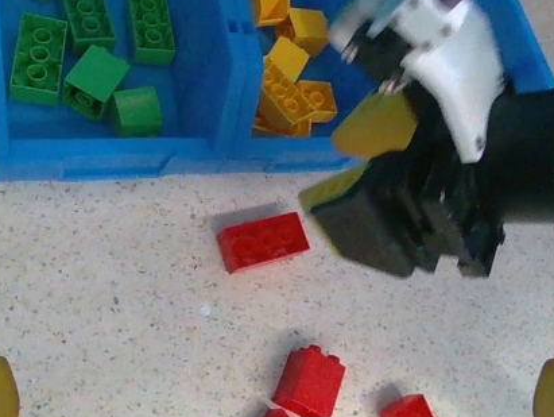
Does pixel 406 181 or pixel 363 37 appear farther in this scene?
pixel 406 181

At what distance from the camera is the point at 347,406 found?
0.398 metres

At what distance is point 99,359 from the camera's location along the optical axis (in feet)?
1.106

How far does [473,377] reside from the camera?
0.457 m

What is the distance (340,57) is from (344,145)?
0.196m

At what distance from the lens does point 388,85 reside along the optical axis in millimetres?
205

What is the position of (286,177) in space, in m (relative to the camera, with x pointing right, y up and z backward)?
(0.008, 0.027, -0.449)

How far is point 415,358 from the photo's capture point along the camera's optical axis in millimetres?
439

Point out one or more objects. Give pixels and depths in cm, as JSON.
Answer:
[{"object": "blue tray", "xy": [105, 157], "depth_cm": 33.1}]

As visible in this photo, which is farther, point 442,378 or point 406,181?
point 442,378

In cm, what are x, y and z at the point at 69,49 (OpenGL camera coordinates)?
(-15.9, 12.2, -39.5)

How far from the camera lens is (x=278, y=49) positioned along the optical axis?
0.449m

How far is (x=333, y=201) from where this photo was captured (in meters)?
0.241

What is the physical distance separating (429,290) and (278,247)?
157mm

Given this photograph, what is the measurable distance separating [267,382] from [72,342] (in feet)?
0.452

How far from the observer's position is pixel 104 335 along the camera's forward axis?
1.128ft

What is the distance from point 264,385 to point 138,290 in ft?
0.368
